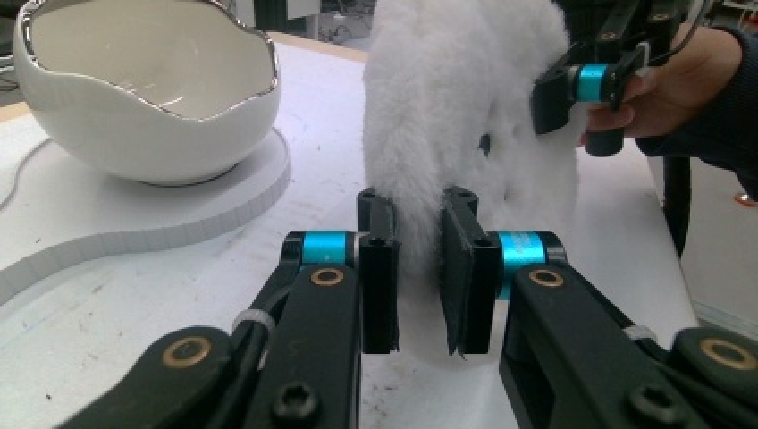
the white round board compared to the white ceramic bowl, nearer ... the white round board
